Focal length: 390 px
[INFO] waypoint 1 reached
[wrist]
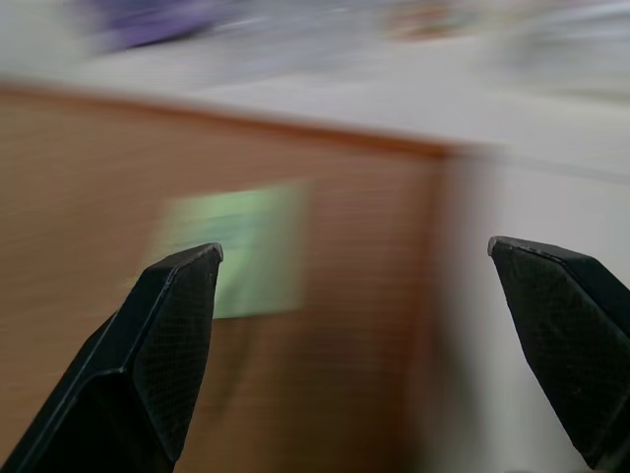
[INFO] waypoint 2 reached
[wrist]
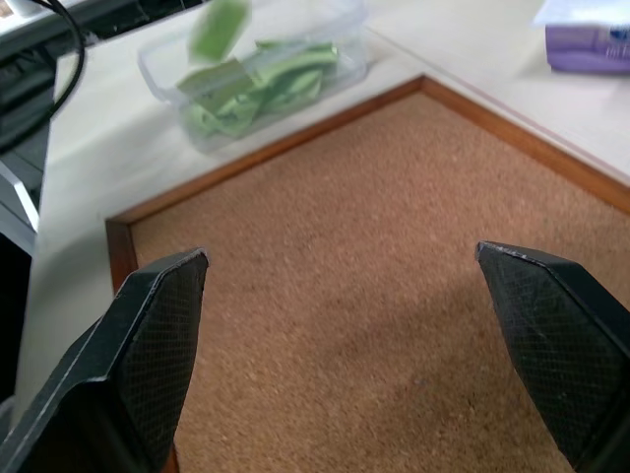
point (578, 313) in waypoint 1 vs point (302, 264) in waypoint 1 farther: point (302, 264) in waypoint 1
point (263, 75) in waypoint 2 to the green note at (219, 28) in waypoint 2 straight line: 54 mm
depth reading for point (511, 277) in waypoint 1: 93 mm
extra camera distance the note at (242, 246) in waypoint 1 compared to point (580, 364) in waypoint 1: 107 mm
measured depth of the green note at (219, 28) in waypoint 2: 331 mm
